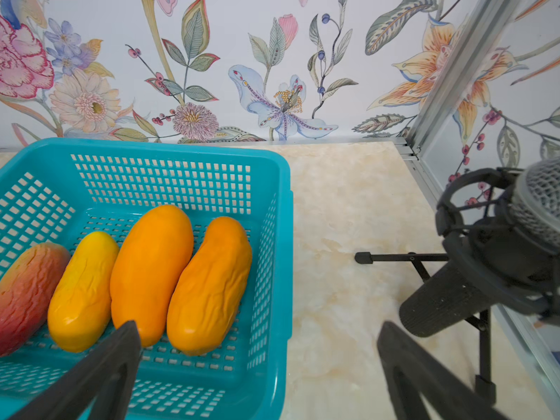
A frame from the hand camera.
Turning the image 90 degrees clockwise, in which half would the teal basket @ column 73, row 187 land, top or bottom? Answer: Top.
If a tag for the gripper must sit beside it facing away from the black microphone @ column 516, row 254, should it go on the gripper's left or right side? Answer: Left.
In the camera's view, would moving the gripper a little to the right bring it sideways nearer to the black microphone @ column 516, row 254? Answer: Yes.
